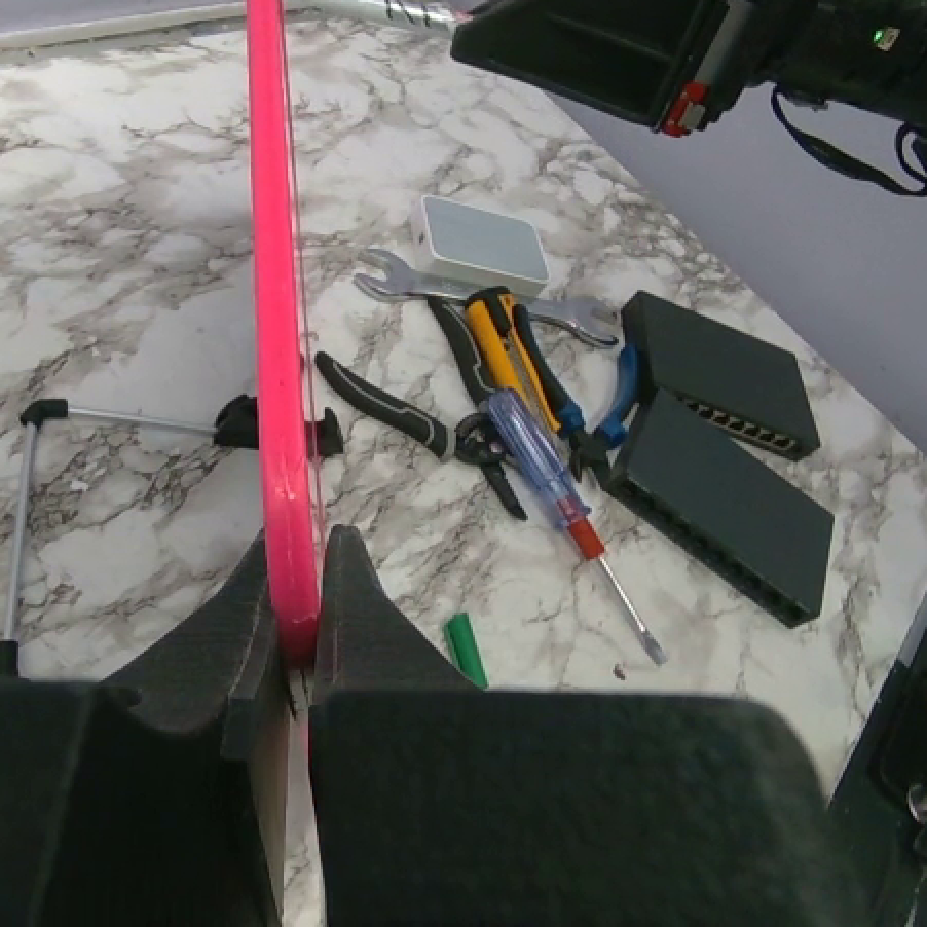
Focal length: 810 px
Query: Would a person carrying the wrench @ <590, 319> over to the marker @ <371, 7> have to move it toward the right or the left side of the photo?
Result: left
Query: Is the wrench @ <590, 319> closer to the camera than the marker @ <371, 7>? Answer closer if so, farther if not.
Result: farther
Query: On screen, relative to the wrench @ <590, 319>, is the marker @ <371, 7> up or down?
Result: up
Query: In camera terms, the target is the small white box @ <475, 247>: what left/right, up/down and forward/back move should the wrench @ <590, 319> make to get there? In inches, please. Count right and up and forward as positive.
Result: -4, 2, -1
